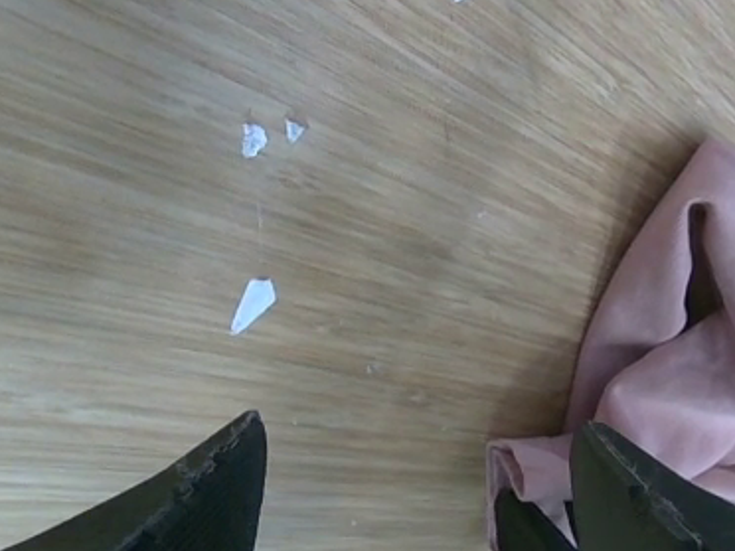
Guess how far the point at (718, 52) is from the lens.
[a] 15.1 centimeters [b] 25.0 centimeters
b

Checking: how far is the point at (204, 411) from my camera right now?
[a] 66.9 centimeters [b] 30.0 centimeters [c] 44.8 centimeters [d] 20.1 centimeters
d

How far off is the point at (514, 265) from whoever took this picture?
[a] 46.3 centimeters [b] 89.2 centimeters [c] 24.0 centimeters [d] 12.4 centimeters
c

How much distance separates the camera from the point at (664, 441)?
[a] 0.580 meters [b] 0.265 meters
b

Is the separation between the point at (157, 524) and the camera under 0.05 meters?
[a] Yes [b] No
b

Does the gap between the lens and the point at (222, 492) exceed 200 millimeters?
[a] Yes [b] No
b

